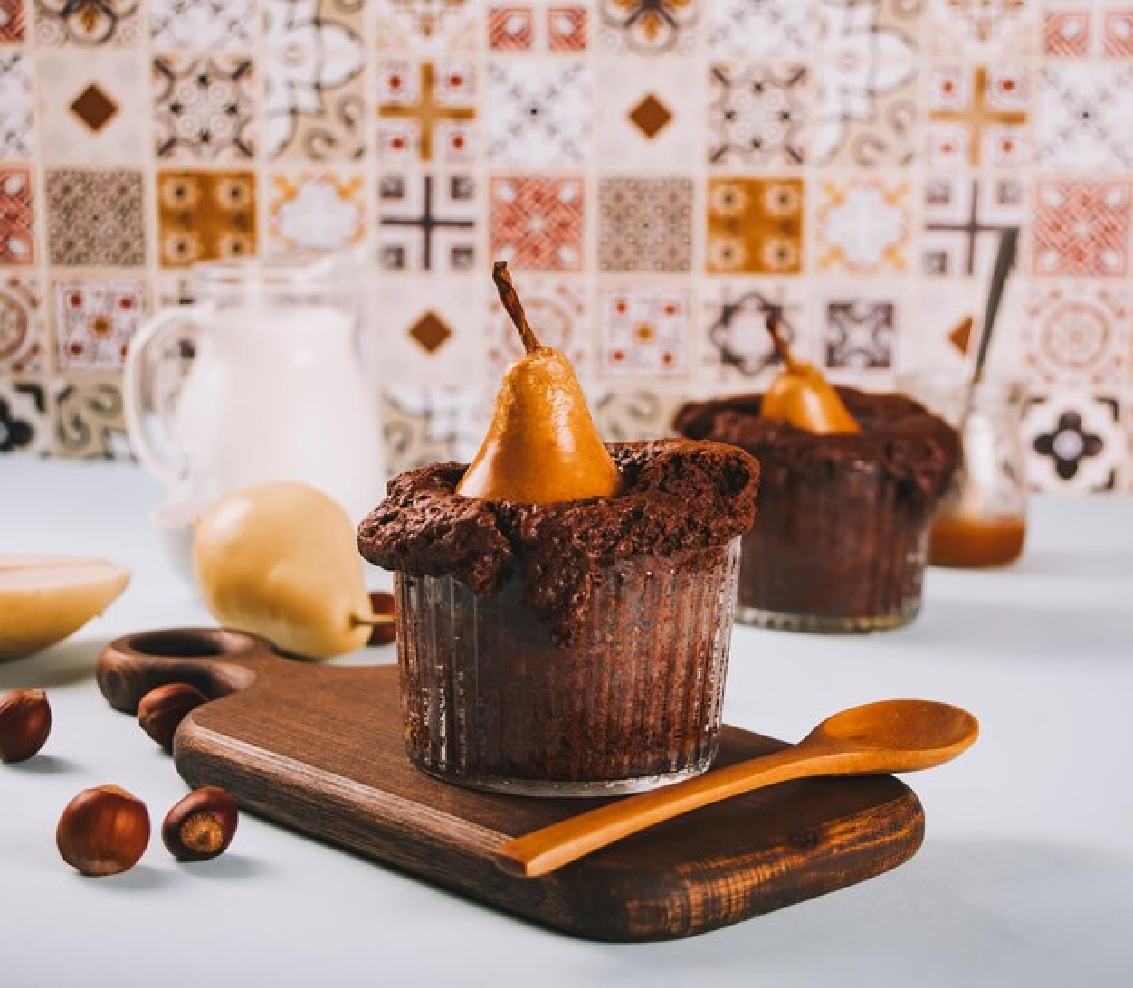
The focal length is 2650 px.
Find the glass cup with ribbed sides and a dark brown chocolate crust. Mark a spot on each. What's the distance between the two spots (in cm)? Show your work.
Glass cup with ribbed sides: at (578, 686), depth ≈ 66.8 cm
Dark brown chocolate crust: at (565, 531), depth ≈ 65.7 cm
Gap across the image ≈ 4.0 cm
Depth gap = 66.8 - 65.7 = 1.1 cm
Total distance = √(gap across the image² + depth gap²) = √(4.0² + 1.1²) = 4.1 cm
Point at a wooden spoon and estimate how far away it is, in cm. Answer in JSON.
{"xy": [808, 759], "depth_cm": 66.5}
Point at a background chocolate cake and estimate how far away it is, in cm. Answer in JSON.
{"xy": [835, 511], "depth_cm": 91.0}
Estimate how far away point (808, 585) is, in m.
0.92
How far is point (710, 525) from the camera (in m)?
0.68
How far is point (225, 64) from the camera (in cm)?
131.3
